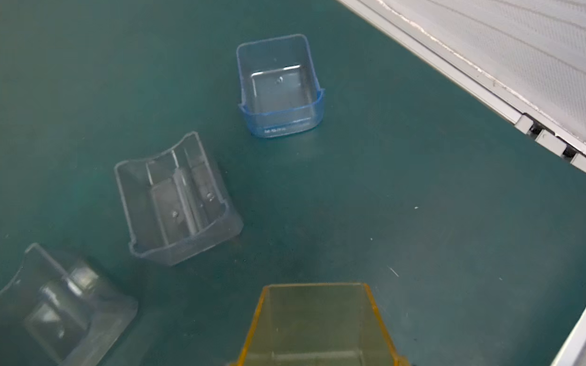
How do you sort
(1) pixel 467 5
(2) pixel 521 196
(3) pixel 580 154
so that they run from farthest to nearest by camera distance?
(1) pixel 467 5 > (3) pixel 580 154 > (2) pixel 521 196

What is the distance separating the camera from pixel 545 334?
178 mm

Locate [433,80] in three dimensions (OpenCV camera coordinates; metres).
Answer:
(0.110, -0.074, 0.246)

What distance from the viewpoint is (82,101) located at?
0.261 meters

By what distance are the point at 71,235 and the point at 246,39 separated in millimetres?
187

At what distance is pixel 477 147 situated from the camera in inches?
8.79

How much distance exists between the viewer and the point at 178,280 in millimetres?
208

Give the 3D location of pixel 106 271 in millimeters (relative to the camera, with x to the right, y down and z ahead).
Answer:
(-121, 54, 214)

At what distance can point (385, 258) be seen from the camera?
0.202 metres

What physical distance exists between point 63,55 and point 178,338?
233 millimetres

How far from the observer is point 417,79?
0.247 m

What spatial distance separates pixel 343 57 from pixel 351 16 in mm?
40

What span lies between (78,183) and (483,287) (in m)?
0.284

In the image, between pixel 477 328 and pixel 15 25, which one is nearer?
pixel 477 328

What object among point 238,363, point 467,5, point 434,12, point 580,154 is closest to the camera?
point 238,363

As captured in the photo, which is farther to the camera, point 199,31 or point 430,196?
point 199,31

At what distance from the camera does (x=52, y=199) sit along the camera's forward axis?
0.772ft

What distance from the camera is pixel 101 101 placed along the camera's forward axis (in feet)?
0.853

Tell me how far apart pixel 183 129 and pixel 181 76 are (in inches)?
1.77

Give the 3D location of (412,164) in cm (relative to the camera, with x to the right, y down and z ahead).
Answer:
(8.6, -1.2, 22.3)

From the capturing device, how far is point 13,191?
0.787ft

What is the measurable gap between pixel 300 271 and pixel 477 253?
0.117 m
